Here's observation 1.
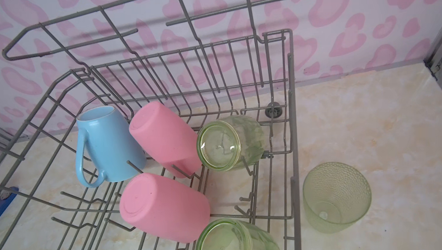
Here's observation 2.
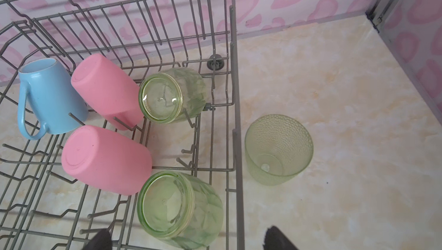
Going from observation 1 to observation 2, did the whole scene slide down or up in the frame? up
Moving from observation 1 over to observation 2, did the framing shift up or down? down
